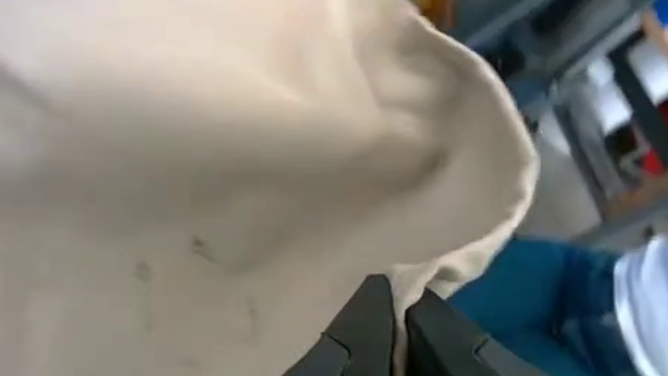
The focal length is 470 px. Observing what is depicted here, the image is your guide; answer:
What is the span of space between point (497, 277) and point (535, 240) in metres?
0.15

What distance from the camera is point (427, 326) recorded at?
0.251 feet

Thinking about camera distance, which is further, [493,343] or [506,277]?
[506,277]

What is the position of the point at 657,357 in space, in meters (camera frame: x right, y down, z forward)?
(0.526, 0.276, 0.749)

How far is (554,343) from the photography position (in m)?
0.84

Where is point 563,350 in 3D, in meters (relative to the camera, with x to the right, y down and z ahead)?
(0.411, 0.291, 0.828)

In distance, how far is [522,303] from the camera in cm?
84.7

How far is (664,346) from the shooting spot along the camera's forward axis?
0.74m

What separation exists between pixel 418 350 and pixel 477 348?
0.01 metres

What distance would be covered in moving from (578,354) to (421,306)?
0.91m

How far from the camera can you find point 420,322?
79 mm

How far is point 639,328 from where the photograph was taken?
30.37 inches

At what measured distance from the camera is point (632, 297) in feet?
2.59

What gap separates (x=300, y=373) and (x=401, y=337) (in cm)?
3.0

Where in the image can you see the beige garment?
(426, 286)

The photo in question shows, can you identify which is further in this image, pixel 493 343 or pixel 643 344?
pixel 643 344

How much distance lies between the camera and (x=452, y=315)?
81mm
